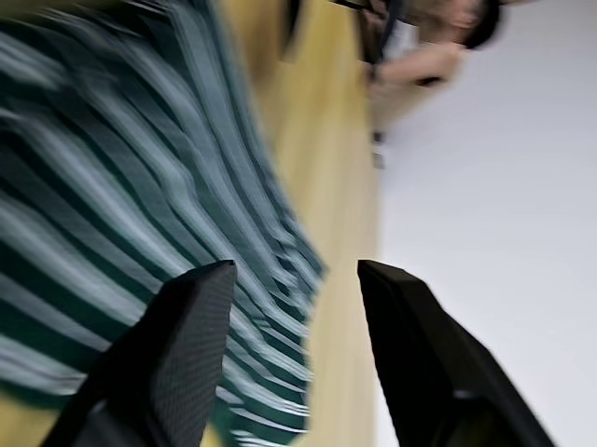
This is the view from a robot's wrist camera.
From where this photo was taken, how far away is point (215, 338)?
Depth: 0.084 m.

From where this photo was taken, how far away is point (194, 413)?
Depth: 0.067 m.

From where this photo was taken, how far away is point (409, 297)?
Depth: 0.068 m.

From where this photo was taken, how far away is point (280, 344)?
Depth: 0.286 m.

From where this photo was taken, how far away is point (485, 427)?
Depth: 0.049 m.

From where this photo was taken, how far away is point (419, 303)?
Depth: 0.066 m.

